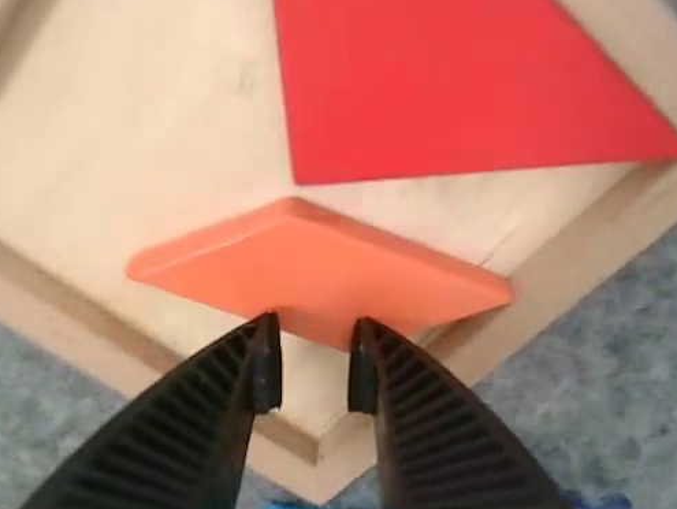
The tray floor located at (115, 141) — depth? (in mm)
123
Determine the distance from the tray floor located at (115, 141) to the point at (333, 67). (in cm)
4.7
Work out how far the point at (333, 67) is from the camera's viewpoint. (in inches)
4.4
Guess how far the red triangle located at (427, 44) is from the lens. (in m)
0.109
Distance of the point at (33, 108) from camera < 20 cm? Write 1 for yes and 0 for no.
1
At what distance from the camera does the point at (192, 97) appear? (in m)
0.119
